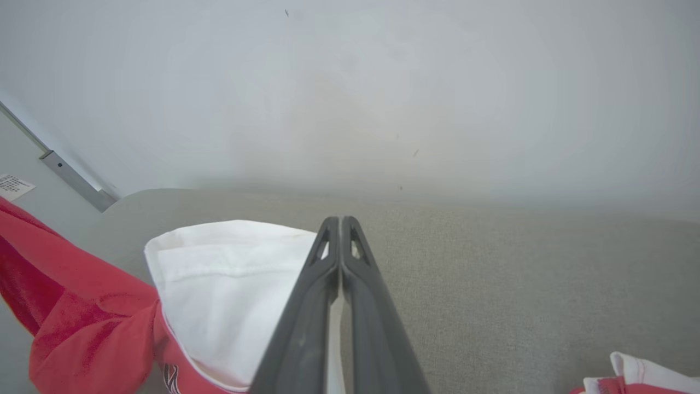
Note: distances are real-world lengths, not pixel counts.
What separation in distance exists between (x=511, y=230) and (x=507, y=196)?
0.13m

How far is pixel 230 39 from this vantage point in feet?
1.41

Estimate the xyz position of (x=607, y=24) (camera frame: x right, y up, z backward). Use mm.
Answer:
(293, 192, -283)

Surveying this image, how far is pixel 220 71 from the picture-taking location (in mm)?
476

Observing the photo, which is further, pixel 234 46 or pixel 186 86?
pixel 186 86

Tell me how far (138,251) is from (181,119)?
0.31 metres

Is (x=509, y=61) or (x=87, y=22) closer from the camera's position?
(x=509, y=61)

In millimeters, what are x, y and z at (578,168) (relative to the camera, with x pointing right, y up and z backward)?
(357, 41, -404)

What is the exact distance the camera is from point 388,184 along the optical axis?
1.772 feet

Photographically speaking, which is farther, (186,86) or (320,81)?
(186,86)

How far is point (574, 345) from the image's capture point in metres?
0.25

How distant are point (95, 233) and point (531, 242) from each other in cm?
75.7

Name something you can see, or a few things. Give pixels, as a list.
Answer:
- white cloth (230,295)

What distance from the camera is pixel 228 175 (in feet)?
2.22

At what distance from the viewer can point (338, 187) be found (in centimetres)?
58.8

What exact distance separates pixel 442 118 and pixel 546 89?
0.14 metres

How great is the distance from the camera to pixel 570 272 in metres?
0.31

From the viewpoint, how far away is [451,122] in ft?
1.36
